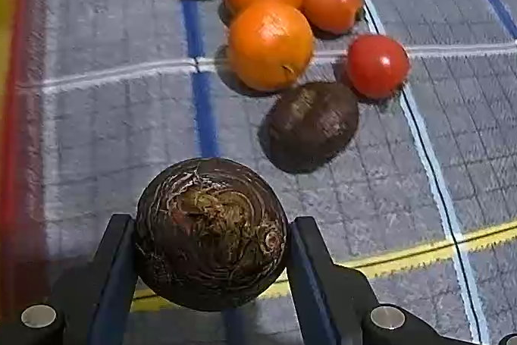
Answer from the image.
> If the camera may only move in a straight line, which of the dark brown wrinkled fruit located at (211, 232) or the dark avocado is the shorter trip to bump?
the dark brown wrinkled fruit
> If you stuck a marker halfway between the dark avocado and the dark brown wrinkled fruit located at (211, 232), which side of the marker would the dark avocado be on, right or left?
right
> To make 'the dark brown wrinkled fruit located at (211, 232) is ___ the camera than the dark avocado' false, which would you put in the blank, farther from or closer to?
farther from
> Which of the dark avocado or the dark brown wrinkled fruit located at (211, 232) would come nearer the other if slid rightward in the camera's view?
the dark brown wrinkled fruit
> Picture a shutter sliding down over the image from the top. Which gets covered first: the dark avocado or the dark brown wrinkled fruit located at (211, 232)?
the dark avocado
